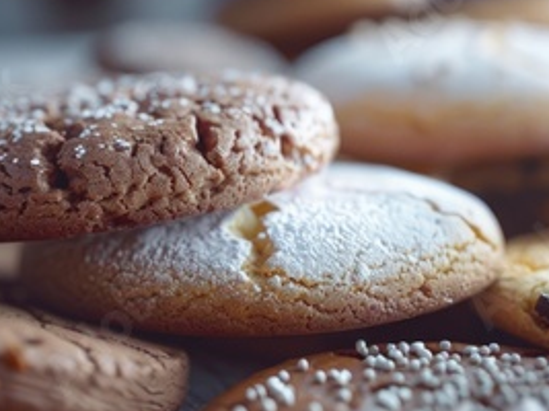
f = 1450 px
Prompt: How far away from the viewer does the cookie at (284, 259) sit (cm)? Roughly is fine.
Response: 20

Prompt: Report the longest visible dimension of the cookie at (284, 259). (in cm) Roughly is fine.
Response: 7

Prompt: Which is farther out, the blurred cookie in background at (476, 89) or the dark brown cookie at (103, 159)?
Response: blurred cookie in background

